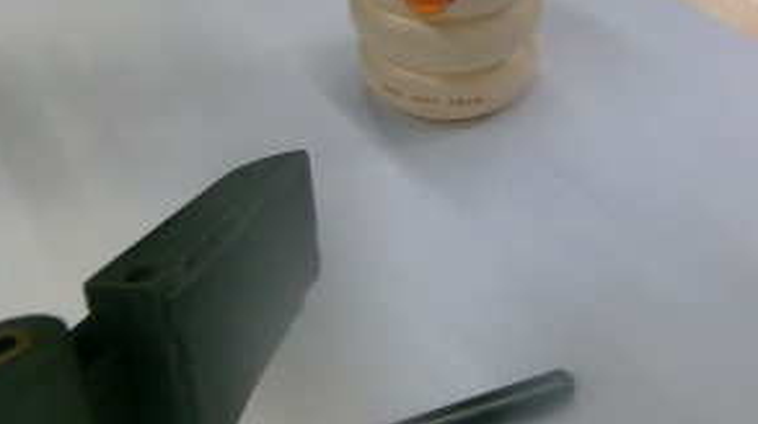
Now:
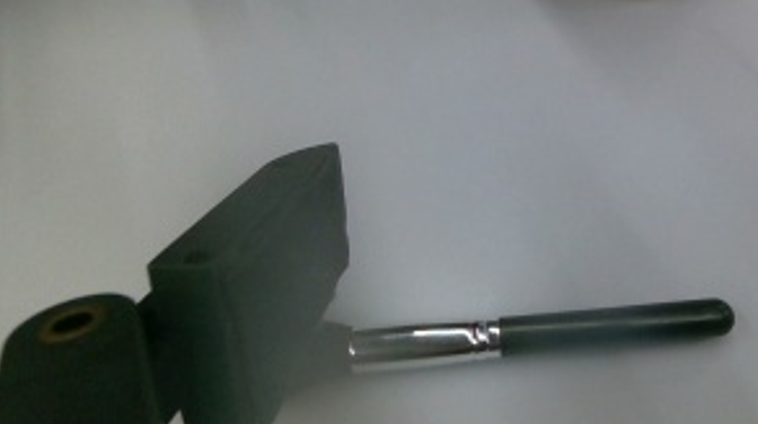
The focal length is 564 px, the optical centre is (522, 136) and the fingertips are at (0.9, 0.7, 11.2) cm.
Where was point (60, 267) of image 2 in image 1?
out of view
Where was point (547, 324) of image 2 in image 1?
out of view
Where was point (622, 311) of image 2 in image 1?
[480, 398]
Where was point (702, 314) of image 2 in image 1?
[547, 385]
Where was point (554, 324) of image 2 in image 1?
out of view
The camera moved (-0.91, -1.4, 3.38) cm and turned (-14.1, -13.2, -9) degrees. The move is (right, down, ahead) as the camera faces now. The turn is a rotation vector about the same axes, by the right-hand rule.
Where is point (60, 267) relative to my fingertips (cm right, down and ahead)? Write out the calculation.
In image 1: out of view, so can't triangulate
Estimated depth: about 19.8 cm
Right of the camera: about -16.4 cm
Down from the camera: about 4.7 cm
From the fingertips = (right, down, depth) - fingertips = (-16.4, 4.7, 19.8) - (0.9, 0.7, 11.2) = (-17.3, 4.0, 8.6) cm
Between the fingers? no
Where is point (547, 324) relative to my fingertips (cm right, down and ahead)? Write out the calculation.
In image 1: out of view, so can't triangulate
Estimated depth: about 17.4 cm
Right of the camera = (x - centre x) * depth / focal length = (547 - 522) * 17.4 / 564 = 0.8 cm
Down from the camera = (y - centre y) * depth / focal length = (324 - 136) * 17.4 / 564 = 5.8 cm
From the fingertips = (right, down, depth) - fingertips = (0.8, 5.8, 17.4) - (0.9, 0.7, 11.2) = (-0.1, 5.1, 6.2) cm
Between the fingers? no
